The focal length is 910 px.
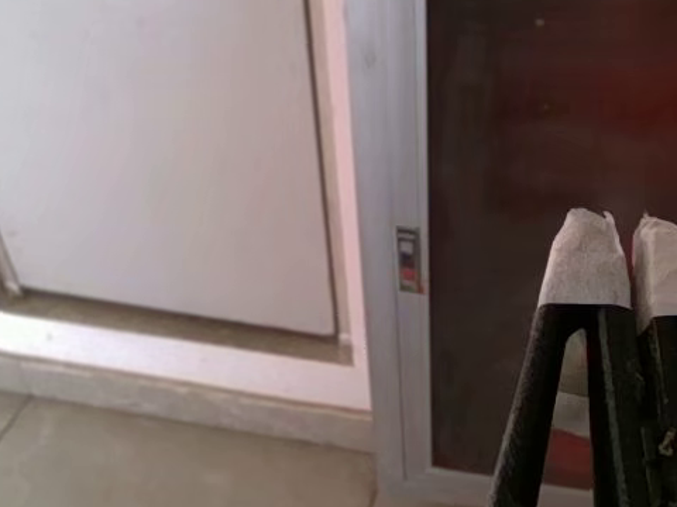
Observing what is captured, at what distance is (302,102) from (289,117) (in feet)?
0.104

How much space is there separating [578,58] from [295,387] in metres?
0.824

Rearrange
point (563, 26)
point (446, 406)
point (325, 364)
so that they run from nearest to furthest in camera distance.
point (563, 26) → point (446, 406) → point (325, 364)

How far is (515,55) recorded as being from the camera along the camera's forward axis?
2.574ft

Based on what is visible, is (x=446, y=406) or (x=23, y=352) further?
(x=23, y=352)

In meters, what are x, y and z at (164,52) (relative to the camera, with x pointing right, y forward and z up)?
(-0.197, 1.173, 0.238)

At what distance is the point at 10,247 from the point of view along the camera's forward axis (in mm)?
1481

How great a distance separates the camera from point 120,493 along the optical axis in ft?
4.814

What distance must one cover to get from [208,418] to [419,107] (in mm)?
843

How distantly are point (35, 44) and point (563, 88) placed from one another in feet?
2.326

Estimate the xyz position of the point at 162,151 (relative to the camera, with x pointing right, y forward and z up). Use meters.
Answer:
(-0.216, 1.272, 0.131)

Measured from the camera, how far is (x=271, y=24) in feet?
3.618

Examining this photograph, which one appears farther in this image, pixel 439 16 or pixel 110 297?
pixel 110 297

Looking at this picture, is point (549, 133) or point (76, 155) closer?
point (549, 133)

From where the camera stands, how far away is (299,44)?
110.6 cm

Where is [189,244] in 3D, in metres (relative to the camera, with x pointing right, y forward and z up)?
(-0.197, 1.366, 0.012)

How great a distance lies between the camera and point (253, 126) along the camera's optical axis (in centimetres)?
120.0

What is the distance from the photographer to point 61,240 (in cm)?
143.9

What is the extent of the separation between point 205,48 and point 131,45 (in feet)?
0.303

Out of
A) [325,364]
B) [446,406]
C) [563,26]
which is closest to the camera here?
[563,26]

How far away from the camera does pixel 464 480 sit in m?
1.165

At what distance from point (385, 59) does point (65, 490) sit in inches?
37.06

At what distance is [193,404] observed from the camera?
1.527 metres
